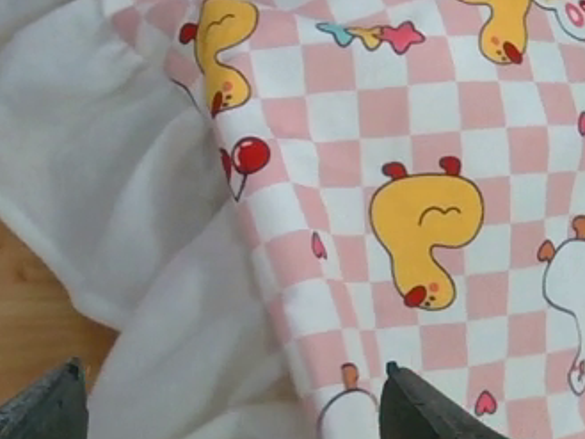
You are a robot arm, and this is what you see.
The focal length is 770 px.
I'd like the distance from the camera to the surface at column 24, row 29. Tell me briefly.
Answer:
Looks like 12.4 inches.
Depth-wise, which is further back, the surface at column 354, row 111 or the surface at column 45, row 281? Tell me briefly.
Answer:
The more distant is the surface at column 45, row 281.
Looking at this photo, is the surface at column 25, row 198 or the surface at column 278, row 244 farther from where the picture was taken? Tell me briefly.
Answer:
The more distant is the surface at column 25, row 198.
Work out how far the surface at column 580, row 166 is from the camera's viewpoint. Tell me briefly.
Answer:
11.1 inches.
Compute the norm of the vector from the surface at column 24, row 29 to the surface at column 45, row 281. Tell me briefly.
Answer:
About 5.3 inches, straight-line.
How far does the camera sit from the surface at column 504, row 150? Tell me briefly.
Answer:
Approximately 10.6 inches.
